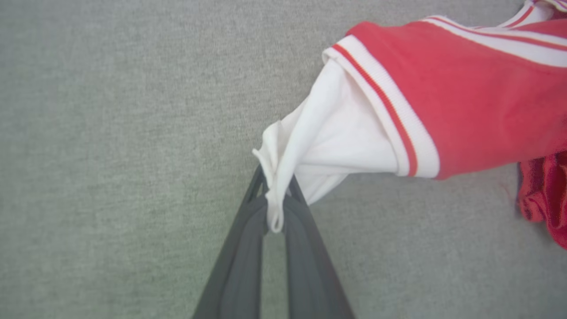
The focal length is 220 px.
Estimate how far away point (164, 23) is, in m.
0.144
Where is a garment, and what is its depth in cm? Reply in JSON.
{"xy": [434, 103], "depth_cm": 9.7}
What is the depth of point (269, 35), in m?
0.146
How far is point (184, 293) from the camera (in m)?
0.110
